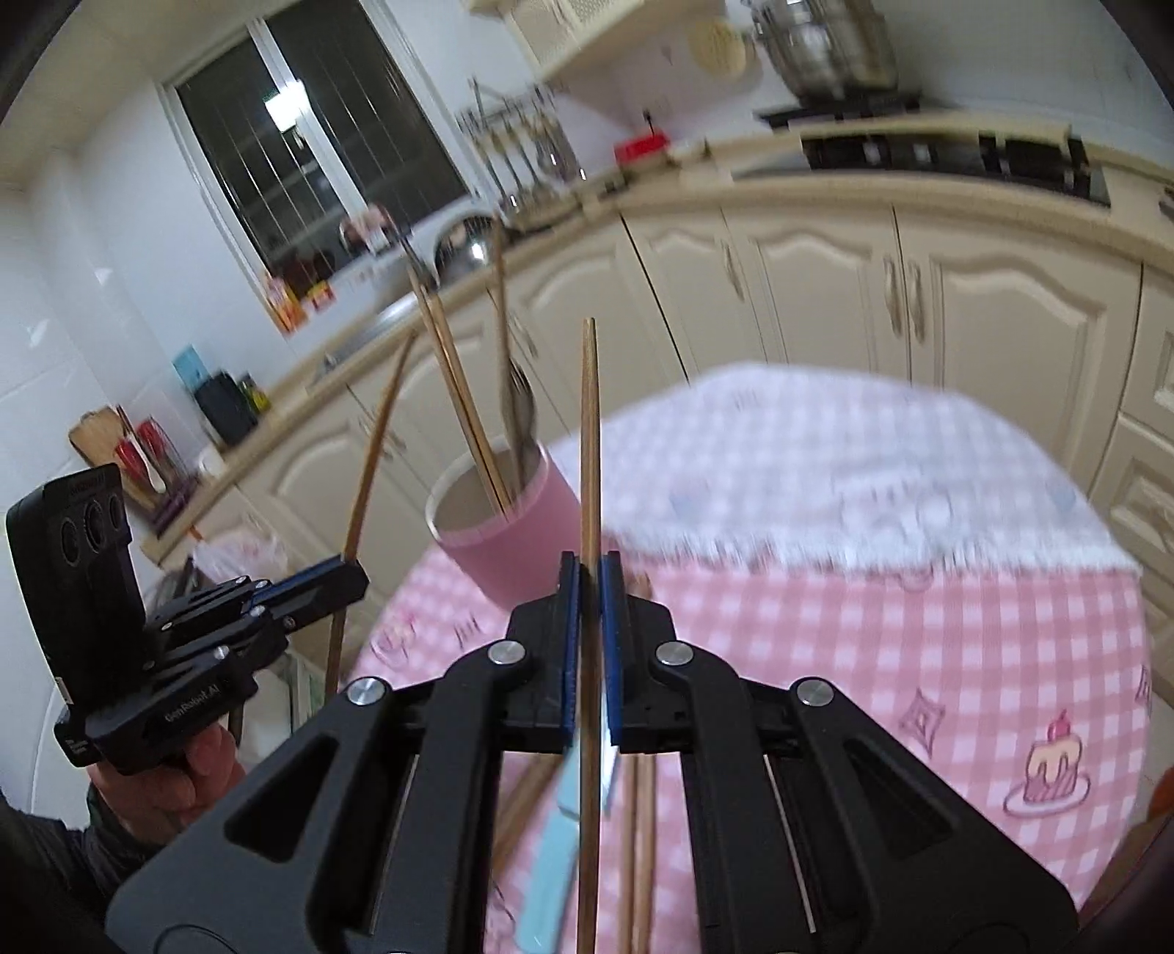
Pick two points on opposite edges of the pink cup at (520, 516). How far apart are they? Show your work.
Physical size: about 7.6 cm
Opposite edges: (453, 560), (569, 485)
Size in pixels = sqrt((569 - 453)^2 + (560 - 485)^2) = 138 px
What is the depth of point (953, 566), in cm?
18.8
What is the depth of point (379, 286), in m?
1.441
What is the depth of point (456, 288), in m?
1.055
